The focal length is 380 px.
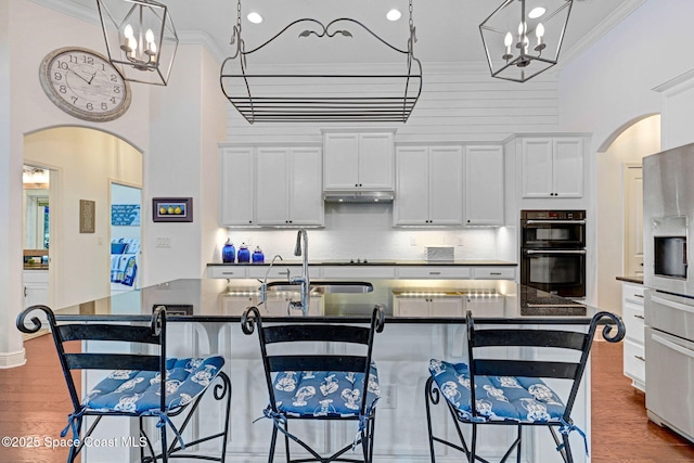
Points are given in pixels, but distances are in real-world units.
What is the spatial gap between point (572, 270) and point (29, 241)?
23.2 feet

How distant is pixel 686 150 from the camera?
7.53 ft

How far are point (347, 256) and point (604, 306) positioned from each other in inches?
125

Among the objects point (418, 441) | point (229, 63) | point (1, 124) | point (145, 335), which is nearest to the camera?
point (145, 335)

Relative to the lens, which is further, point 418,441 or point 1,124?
point 1,124

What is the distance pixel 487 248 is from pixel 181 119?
407 centimetres

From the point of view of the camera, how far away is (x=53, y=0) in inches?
147

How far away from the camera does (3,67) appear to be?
11.5 ft

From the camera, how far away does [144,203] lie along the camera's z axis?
14.3ft

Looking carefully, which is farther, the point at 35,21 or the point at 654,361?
the point at 35,21

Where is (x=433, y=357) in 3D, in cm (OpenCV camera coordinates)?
(45, 66, 200)

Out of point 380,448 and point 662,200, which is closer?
point 380,448

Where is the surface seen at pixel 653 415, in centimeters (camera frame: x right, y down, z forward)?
(203, 122, 255)

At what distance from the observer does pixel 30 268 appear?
15.9ft

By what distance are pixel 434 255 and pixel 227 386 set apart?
140 inches

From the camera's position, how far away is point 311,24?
4188mm

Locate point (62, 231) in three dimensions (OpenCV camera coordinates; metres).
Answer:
(-3.64, 0.00, 4.91)

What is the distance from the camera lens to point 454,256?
5.07 m

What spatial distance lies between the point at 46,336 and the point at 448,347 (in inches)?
196

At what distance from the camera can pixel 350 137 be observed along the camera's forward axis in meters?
4.70

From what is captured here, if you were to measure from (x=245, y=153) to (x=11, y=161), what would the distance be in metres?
2.27

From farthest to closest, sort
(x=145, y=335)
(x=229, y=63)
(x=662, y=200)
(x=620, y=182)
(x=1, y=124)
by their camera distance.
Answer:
(x=229, y=63) → (x=620, y=182) → (x=1, y=124) → (x=662, y=200) → (x=145, y=335)

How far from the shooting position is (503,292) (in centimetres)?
228
